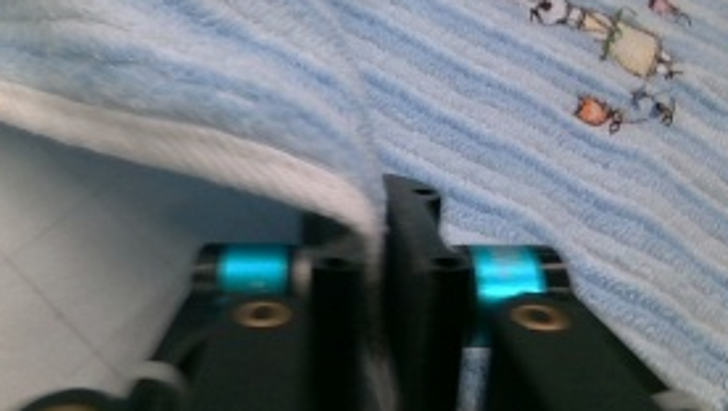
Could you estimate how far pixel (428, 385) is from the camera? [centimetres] 7.8
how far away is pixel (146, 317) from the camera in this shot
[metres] 0.099
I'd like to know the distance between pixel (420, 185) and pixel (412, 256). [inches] 0.9
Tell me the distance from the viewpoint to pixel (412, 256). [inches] 3.1
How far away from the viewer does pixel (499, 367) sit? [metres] 0.068
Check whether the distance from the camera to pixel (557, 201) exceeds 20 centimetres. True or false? False
